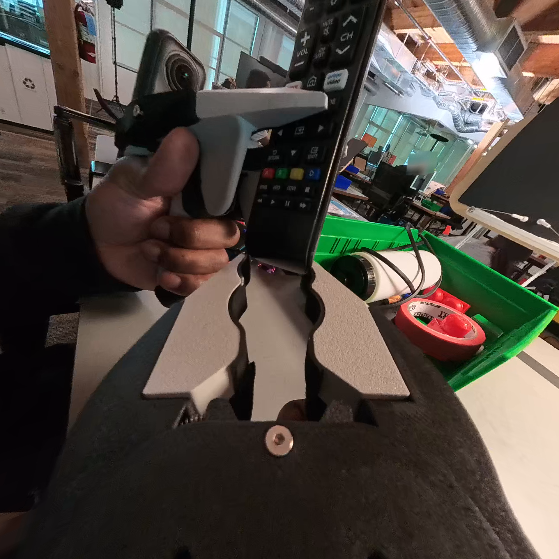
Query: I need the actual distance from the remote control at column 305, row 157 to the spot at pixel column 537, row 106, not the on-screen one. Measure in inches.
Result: About 284.5 inches.
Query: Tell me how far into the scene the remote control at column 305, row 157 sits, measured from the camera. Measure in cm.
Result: About 11.1 centimetres.
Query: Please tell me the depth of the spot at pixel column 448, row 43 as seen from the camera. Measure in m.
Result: About 4.069 metres.
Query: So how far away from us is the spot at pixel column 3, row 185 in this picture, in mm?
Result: About 1681 millimetres.
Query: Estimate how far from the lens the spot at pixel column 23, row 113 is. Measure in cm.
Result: About 260.7 centimetres.
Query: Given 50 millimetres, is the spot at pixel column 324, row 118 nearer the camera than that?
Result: No.
